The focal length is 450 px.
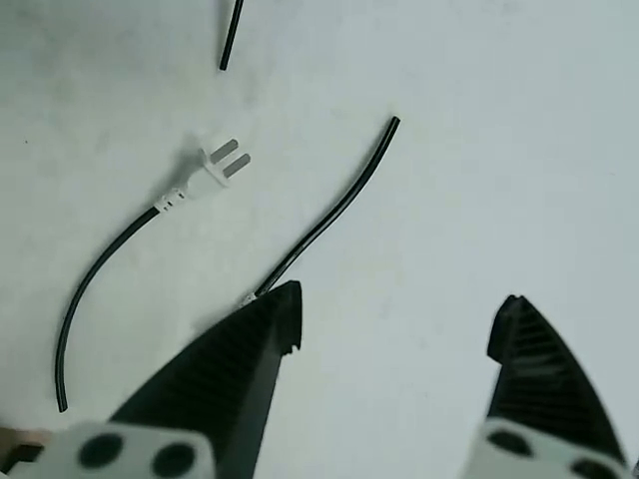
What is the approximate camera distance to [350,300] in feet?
0.923

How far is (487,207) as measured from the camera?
11.51 inches

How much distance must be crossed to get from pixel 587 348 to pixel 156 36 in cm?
35.3

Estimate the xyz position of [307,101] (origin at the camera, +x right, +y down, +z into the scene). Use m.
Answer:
(-0.004, -0.073, 0.250)

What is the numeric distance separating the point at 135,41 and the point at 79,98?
0.128ft

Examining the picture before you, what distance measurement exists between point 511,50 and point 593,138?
0.086 metres

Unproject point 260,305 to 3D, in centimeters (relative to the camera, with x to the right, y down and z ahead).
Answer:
(-1.4, 1.9, 11.8)

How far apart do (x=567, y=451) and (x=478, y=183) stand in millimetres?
233

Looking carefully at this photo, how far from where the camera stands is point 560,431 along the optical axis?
0.259 ft

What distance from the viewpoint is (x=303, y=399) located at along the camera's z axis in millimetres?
287

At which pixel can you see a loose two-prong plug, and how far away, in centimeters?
(215,165), 23.1 centimeters

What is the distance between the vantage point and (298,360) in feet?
0.919

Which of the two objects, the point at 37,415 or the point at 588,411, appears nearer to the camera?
the point at 588,411

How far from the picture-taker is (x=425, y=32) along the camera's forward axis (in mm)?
260

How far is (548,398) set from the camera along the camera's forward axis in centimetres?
8.6

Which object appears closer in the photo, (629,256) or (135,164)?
(135,164)

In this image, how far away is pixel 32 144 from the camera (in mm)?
221

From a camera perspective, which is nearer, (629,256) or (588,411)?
(588,411)
